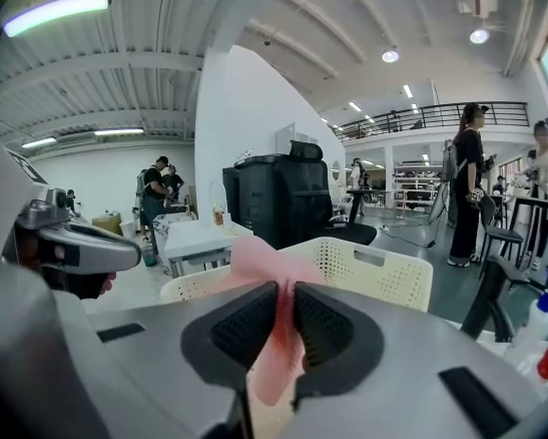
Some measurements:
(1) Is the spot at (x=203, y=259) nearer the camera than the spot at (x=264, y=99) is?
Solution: yes
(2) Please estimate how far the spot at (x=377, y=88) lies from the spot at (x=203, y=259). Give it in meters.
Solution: 7.6 m
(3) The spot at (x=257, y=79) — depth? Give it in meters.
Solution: 2.2 m
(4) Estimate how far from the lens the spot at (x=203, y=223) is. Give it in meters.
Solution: 1.2 m
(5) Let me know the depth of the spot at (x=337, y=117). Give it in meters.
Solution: 6.0 m
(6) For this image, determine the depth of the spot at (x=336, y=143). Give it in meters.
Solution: 3.8 m
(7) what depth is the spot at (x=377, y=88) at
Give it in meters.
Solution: 3.9 m
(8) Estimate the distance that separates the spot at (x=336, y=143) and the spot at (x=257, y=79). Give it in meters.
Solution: 2.7 m
